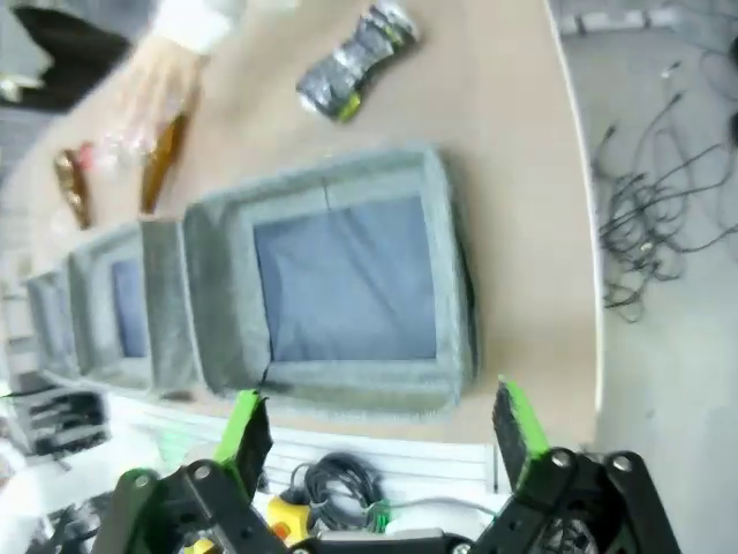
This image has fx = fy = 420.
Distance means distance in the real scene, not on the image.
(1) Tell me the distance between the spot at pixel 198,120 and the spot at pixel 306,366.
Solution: approx 35.9 centimeters
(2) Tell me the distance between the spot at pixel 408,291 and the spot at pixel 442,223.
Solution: approx 9.7 centimeters
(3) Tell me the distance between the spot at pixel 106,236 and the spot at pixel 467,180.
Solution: approx 47.5 centimeters
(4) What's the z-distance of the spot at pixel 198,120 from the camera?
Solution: It's roughly 51.0 centimeters from the lens.
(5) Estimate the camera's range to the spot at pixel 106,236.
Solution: It's roughly 50.0 centimeters from the lens.
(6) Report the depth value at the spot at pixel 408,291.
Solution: I'd estimate 39.3 centimeters.
